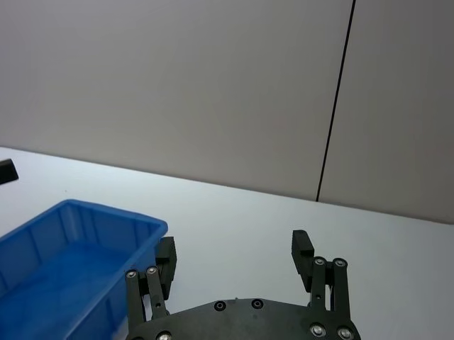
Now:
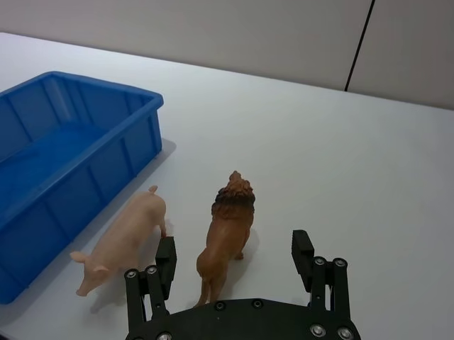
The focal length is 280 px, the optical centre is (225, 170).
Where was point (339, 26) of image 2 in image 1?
[305, 152]
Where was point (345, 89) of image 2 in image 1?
[317, 199]
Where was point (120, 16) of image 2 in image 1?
[122, 139]
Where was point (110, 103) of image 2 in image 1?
[119, 227]
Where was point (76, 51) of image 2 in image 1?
[79, 166]
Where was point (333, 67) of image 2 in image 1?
[304, 182]
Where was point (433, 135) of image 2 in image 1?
[393, 242]
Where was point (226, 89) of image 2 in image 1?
[215, 203]
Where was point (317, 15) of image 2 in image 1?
[287, 144]
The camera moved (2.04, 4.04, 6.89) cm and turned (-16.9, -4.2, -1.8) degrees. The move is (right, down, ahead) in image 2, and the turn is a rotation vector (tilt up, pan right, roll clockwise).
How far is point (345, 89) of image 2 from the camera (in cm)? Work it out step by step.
In image 1: (317, 199)
Lens distortion: small
Without the rotation = (317, 199) rotated by (16.9, 4.2, 1.8) degrees = (342, 119)
Parallax in y = 119 - 89 = 30 px
Pixels from centre = 119 - 170 = -51 px
Depth = (focal length * move down - pixels from centre * move ahead) / parallax = (280 * 4.04 - (-51) * 6.89) / 30 = (1131.2 - (-351.39)) / 30 = 1482.59 / 30 = 49.4 cm
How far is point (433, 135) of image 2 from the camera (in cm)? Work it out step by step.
In image 1: (393, 242)
Lens distortion: small
Without the rotation = (393, 242) rotated by (16.9, 4.2, 1.8) degrees = (415, 165)
Parallax in y = 165 - 135 = 30 px
Pixels from centre = 165 - 170 = -5 px
Depth = (focal length * move down - pixels from centre * move ahead) / parallax = (280 * 4.04 - (-5) * 6.89) / 30 = (1131.2 - (-34.45)) / 30 = 1165.65 / 30 = 38.9 cm
